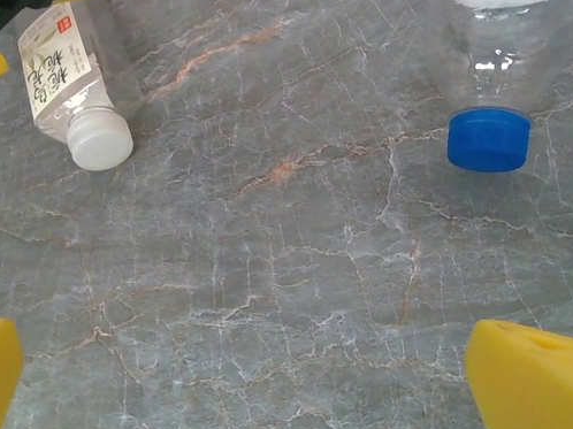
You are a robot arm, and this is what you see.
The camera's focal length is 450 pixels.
If the gripper was sweeping rightward in the camera view to line up with the white-label bottle at column 84, row 94 and stopped now, which describes its error, overshot or stopped short? overshot
If someone denied that the white cap at column 100, row 137 is nearer the camera than the blue cap at column 488, row 137, would they be wrong or right? right
To nest the white cap at column 100, row 137 onto the blue cap at column 488, row 137, which horizontal direction must the white cap at column 100, row 137 move as the camera sees it: left or right? right
Suppose a straight sweep across the picture passes the white cap at column 100, row 137 and then the blue cap at column 488, row 137. Does it end on the left or right side? right
